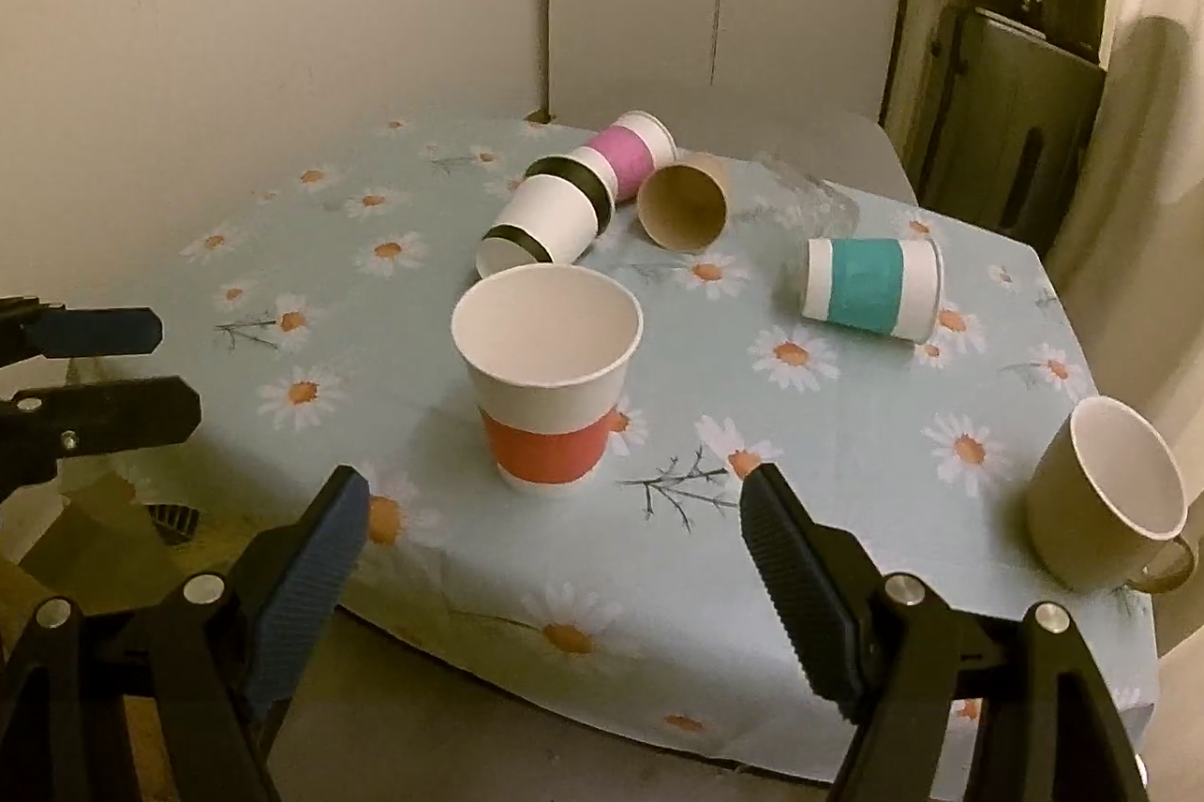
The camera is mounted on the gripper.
- In the camera image, which one lacks the other on its right side: the orange-banded cup @ (544, 336) or the teal-banded cup @ (883, 286)?
- The teal-banded cup
- When the teal-banded cup @ (883, 286) is dragged toward the photo's centre, which side of it leads, left or right?
- Left
